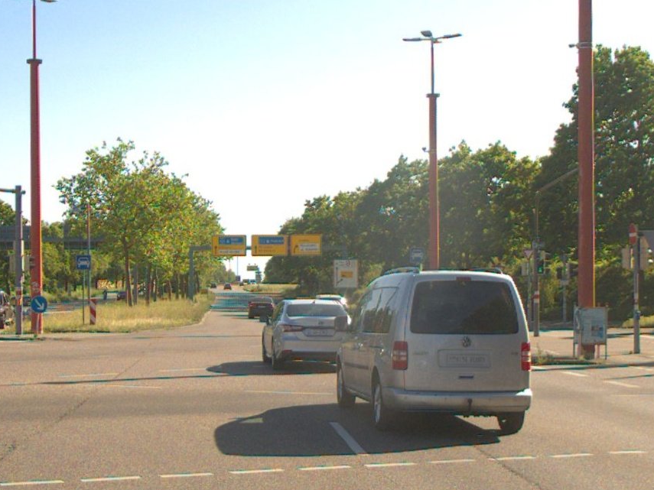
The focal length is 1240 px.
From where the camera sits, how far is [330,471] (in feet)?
36.6

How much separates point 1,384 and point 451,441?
999cm

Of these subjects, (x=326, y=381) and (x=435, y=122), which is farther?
(x=435, y=122)

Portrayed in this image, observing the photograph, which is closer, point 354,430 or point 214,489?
point 214,489

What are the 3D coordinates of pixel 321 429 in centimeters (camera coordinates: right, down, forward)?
(-6, 206, 1436)

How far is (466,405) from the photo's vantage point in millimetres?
13523

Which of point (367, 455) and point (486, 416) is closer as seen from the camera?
point (367, 455)

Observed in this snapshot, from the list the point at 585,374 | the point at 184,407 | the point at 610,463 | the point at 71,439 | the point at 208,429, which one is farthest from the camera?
the point at 585,374

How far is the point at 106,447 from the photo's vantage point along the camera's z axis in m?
12.5

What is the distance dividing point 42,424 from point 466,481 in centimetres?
600

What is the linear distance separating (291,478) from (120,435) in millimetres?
3506

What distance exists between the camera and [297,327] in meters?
25.2

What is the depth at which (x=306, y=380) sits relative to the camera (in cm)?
2278

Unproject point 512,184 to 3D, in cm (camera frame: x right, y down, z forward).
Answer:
(1076, -337, 7360)

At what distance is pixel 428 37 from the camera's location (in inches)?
2193

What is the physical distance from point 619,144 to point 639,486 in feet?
196

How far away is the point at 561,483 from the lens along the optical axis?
1076cm

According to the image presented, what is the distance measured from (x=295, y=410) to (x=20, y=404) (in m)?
3.90

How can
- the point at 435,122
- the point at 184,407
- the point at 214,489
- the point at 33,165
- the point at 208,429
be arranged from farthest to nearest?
the point at 435,122 > the point at 33,165 > the point at 184,407 > the point at 208,429 > the point at 214,489

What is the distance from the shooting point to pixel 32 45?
155 ft

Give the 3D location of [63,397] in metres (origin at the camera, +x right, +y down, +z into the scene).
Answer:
(-4.01, 2.20, 18.49)

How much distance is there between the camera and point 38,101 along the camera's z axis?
4738 centimetres

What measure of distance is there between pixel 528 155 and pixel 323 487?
216 feet
